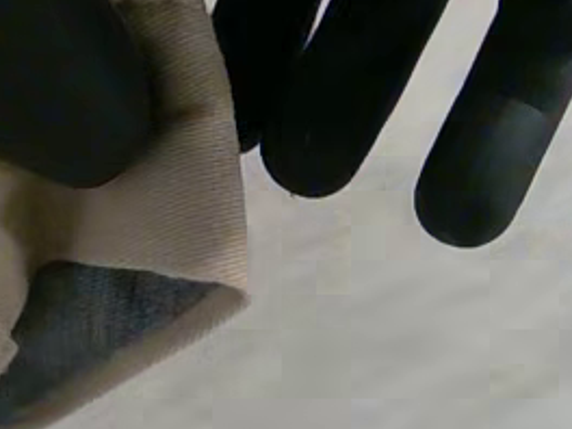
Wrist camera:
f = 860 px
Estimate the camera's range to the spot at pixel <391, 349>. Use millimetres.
530 millimetres or so.
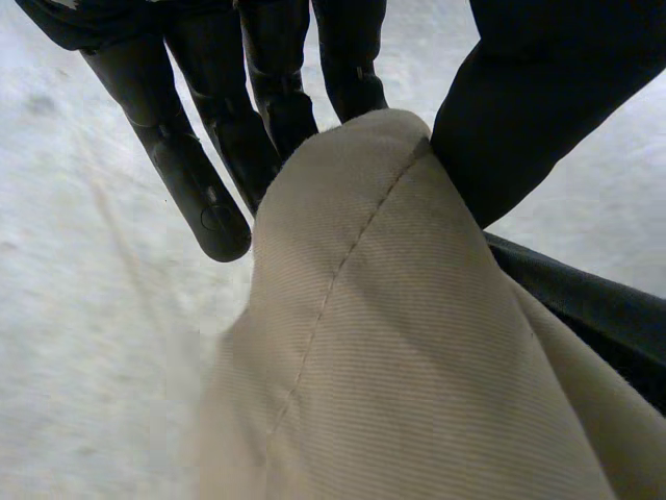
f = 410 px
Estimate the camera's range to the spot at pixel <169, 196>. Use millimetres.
684 millimetres or so.
